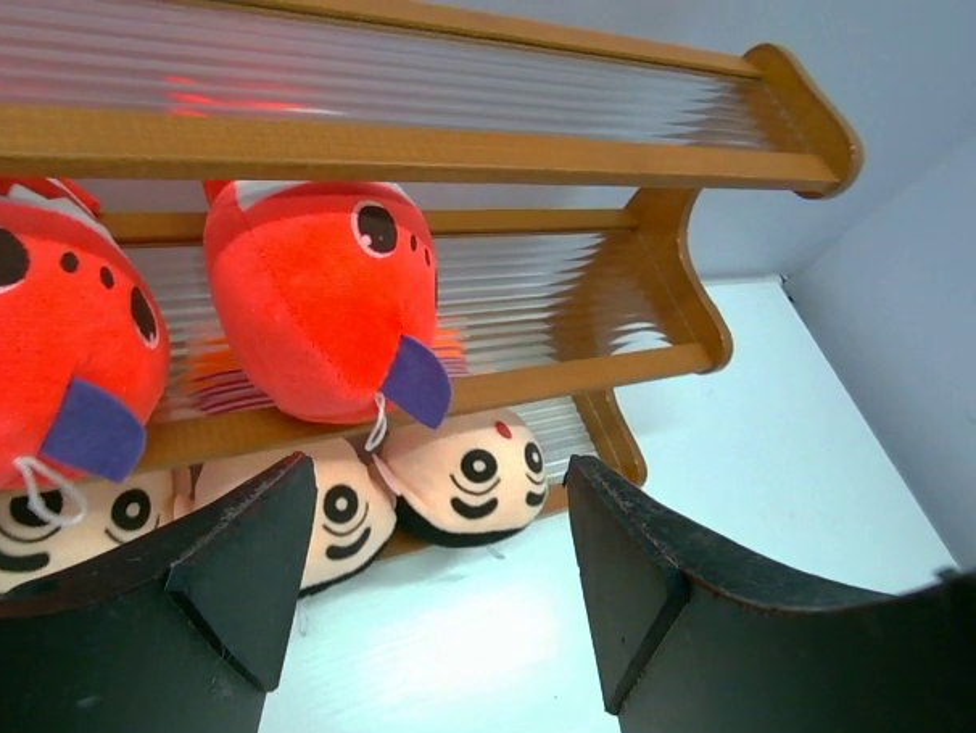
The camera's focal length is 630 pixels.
the red stuffed fish at pixel (322, 266) forward separation from the fingertips along the approach axis: 10 centimeters.
the red stuffed fish at pixel (322, 266) horizontal offset from tool tip: 5 centimeters to the left.
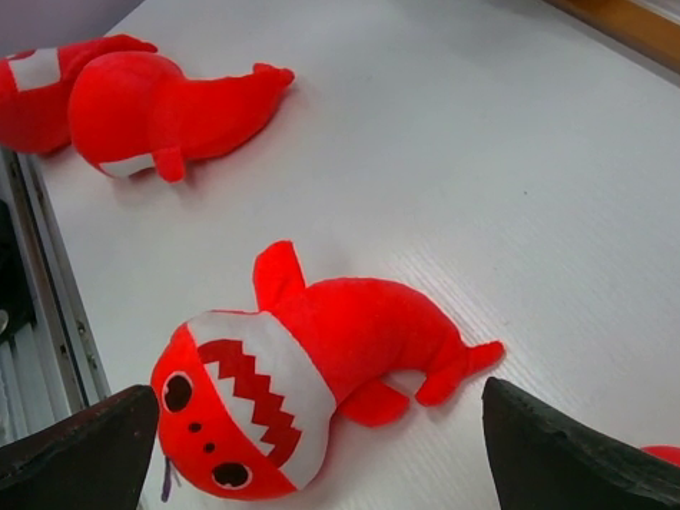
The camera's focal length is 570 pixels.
the red fish at pixel (251, 386) forward separation from the fingertips along the approach axis: 9 centimeters.
the red fish at pixel (251, 386) horizontal offset from tool tip: 4 centimeters to the left.
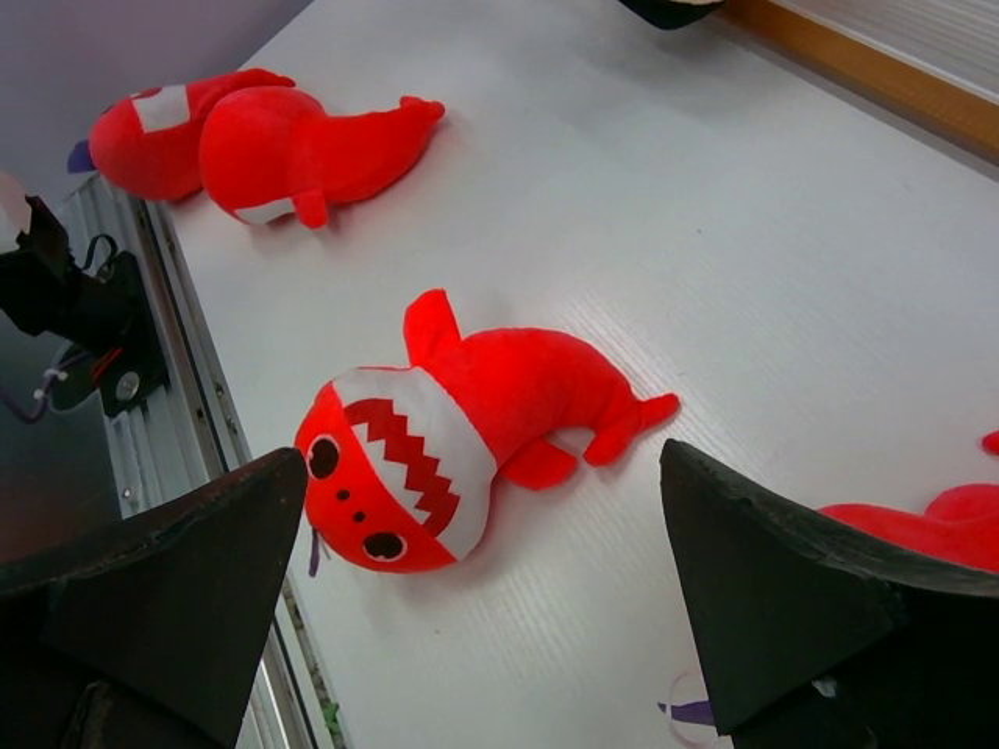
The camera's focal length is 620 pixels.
the red fish at pixel (408, 445) forward separation from the fingertips along the approach axis: 9 centimeters.
the red fish at pixel (408, 445) horizontal offset from tool tip: 4 centimeters to the left.
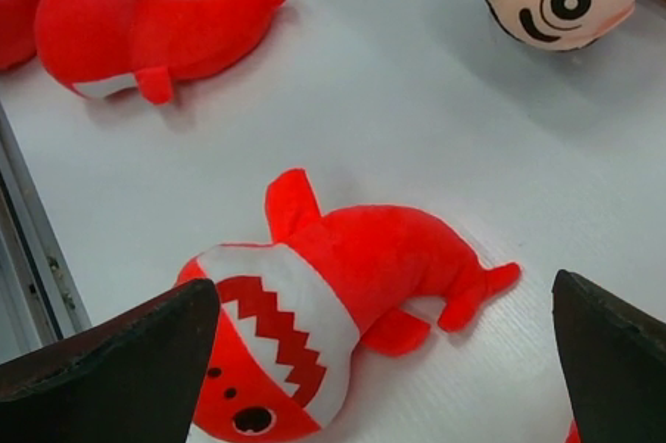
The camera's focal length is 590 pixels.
the red stuffed fish at pixel (114, 33) forward separation from the fingertips along the approach axis: 34 centimeters.
the red stuffed fish at pixel (114, 33) horizontal offset from tool tip: 23 centimeters to the left.
